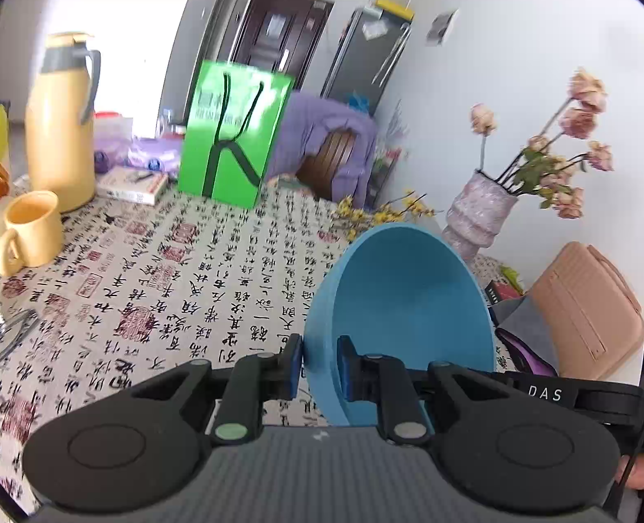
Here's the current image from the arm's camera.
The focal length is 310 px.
the spot at x=142, y=88 depth: 206.8 cm.
the spot at x=112, y=66 depth: 185.6 cm.
farther from camera (the spot at x=243, y=422 vs the spot at x=353, y=71): The spot at x=353, y=71.
more remote of the spot at x=236, y=154 and the spot at x=445, y=414: The spot at x=236, y=154.
